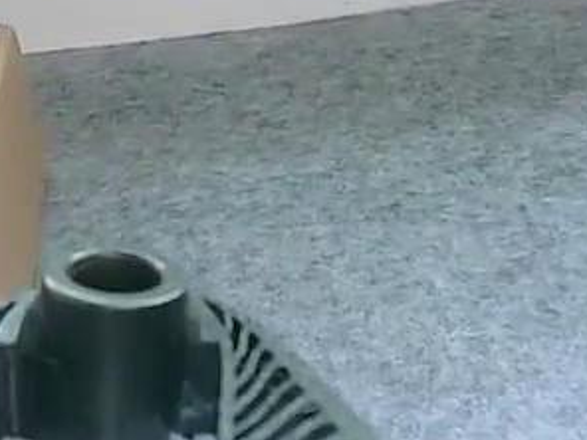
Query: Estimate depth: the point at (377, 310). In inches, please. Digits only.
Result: 12.0
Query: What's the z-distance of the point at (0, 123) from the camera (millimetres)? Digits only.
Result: 301
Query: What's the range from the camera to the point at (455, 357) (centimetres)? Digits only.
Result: 28.7
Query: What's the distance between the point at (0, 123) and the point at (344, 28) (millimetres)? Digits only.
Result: 221
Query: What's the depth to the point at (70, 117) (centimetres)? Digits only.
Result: 42.6
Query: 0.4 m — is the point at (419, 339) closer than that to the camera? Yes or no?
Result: yes
